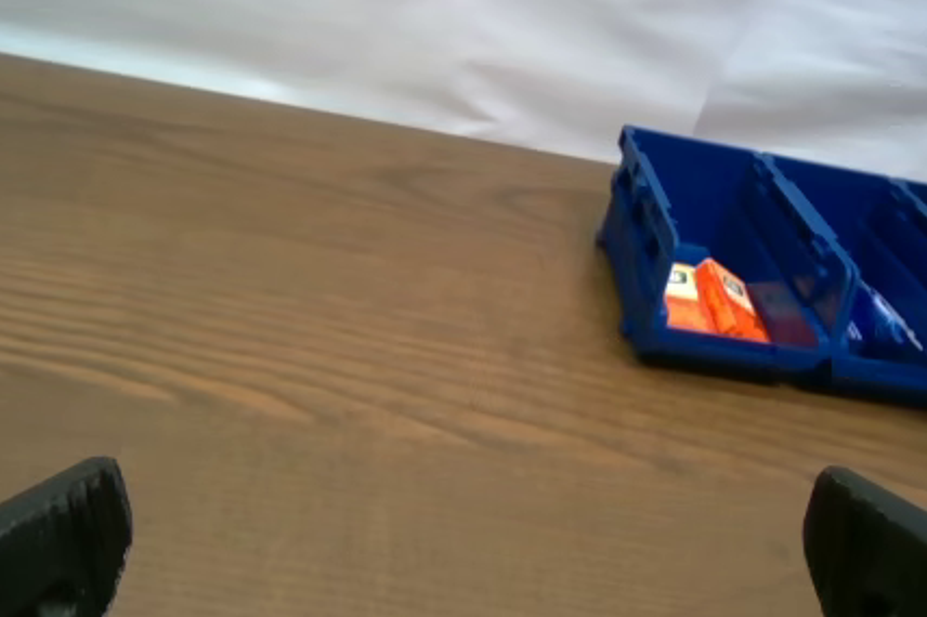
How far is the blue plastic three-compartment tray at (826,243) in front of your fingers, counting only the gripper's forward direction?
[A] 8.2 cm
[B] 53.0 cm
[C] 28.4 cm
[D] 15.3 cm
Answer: [C]
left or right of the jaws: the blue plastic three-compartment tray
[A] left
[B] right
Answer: [B]
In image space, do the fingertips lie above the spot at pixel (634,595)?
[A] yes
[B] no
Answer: [A]
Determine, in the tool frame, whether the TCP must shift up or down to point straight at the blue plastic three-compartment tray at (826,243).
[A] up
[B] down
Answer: [B]
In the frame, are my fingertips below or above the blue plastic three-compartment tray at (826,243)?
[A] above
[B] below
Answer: [B]
